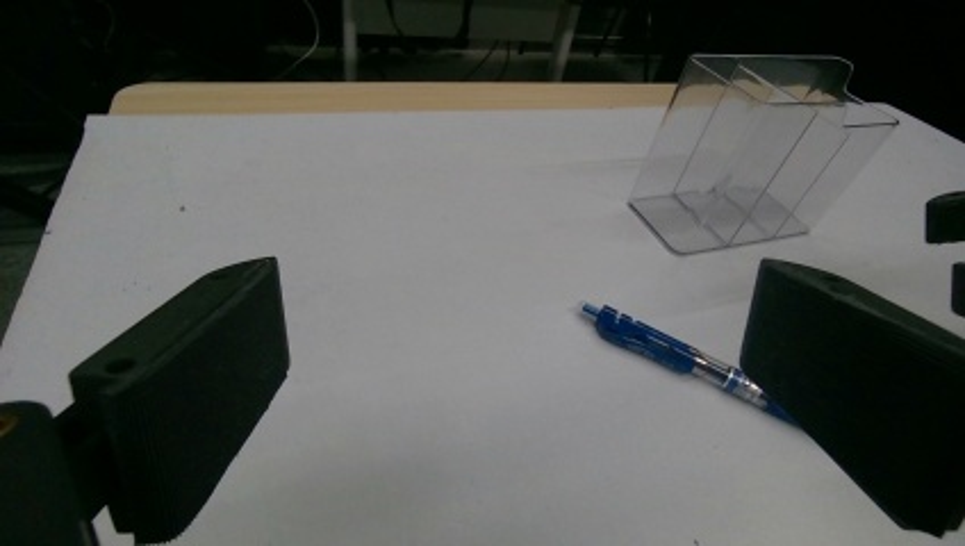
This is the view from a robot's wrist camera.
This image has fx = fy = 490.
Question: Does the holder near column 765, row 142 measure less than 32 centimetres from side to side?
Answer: Yes

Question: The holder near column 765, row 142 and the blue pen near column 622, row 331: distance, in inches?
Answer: 5 inches

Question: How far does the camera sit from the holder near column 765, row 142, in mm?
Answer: 259 millimetres

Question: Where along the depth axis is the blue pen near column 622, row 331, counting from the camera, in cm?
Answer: 24 centimetres

